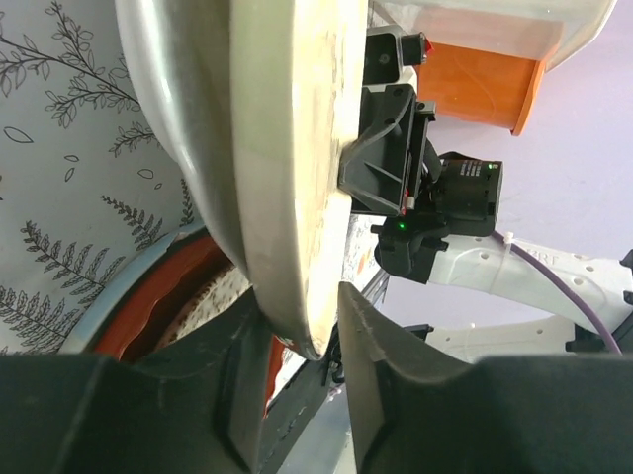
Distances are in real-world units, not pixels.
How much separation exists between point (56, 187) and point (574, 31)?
0.936 feet

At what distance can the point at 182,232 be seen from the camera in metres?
0.180

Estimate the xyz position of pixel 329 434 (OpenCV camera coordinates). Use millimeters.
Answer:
(40, 373, 741)

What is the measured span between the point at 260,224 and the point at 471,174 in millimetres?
315

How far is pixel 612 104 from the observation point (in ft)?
2.141

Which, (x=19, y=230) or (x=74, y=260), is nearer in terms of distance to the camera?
(x=19, y=230)

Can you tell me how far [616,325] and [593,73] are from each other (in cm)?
50.8

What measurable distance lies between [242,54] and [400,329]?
0.069 metres

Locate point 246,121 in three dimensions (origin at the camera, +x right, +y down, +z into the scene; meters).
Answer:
(-0.011, -0.022, 0.071)

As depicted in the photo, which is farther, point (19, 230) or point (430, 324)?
point (430, 324)

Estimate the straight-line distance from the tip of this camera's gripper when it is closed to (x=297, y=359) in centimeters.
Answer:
30.1

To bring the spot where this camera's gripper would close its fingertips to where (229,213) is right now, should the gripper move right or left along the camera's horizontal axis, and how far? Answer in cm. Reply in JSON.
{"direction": "left", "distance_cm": 1.7}

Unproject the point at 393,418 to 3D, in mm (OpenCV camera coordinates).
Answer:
(11, 24, 52)

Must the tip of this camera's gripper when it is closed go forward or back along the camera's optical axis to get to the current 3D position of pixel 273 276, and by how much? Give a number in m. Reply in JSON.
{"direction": "back", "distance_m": 0.057}

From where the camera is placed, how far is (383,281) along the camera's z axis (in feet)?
2.826

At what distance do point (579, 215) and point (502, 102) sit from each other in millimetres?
359

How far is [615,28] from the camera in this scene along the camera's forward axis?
2.061ft

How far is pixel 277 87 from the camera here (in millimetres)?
67

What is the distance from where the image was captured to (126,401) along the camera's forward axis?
0.036 metres

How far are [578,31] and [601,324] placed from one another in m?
0.268

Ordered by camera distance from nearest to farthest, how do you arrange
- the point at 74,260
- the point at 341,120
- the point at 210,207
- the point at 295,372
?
the point at 210,207 < the point at 74,260 < the point at 341,120 < the point at 295,372

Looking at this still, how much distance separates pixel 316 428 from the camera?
24.04 inches

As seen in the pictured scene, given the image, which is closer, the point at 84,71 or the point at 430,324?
the point at 84,71

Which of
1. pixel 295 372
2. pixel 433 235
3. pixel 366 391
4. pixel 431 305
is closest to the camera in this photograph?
pixel 366 391

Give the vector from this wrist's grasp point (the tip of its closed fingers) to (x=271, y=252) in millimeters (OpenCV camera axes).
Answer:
(-7, -15, -63)

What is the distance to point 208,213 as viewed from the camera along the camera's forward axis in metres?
0.089

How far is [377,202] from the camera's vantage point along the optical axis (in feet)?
0.900
